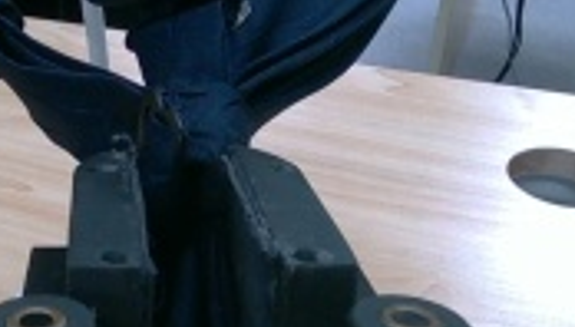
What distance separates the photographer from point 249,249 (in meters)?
0.08

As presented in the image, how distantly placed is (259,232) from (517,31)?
1534mm

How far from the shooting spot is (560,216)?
0.36 meters

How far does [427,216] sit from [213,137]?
264 mm

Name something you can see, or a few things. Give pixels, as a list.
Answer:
- dark navy bow tie (153, 11)

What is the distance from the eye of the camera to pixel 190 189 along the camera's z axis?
0.10 meters

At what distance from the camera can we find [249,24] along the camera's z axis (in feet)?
0.42

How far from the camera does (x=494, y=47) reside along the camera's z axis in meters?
1.64

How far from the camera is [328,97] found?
443 mm

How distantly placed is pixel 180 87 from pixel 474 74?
1.62 metres

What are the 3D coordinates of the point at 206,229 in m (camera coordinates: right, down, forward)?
(-0.011, 0.009, 0.099)

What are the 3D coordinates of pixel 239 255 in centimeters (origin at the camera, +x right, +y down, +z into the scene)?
(-0.6, 1.1, 8.8)

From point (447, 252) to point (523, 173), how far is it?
3.03 inches

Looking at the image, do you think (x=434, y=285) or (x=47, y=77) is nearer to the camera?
(x=47, y=77)

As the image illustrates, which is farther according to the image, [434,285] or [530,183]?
[530,183]

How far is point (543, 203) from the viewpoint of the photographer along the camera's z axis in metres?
0.37

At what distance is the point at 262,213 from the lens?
0.281ft

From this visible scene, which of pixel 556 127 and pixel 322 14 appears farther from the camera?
pixel 556 127
